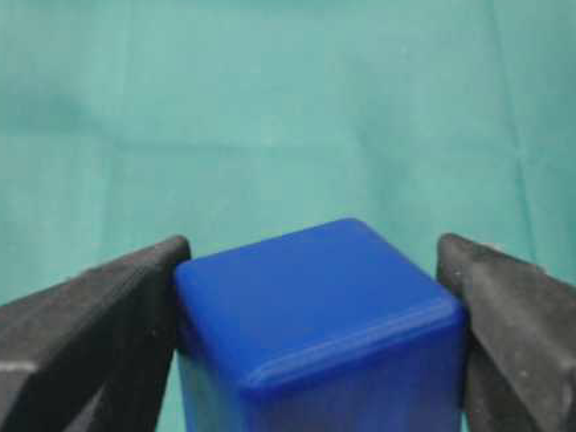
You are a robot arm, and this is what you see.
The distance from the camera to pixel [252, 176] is 47 cm.
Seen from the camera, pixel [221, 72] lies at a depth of 50 cm.
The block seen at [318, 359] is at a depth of 12 cm.
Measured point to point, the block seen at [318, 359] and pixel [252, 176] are 35 cm apart.
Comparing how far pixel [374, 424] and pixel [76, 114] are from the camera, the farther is pixel [76, 114].
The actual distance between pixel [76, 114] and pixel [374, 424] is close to 38 cm.
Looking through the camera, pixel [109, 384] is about 12 cm away.
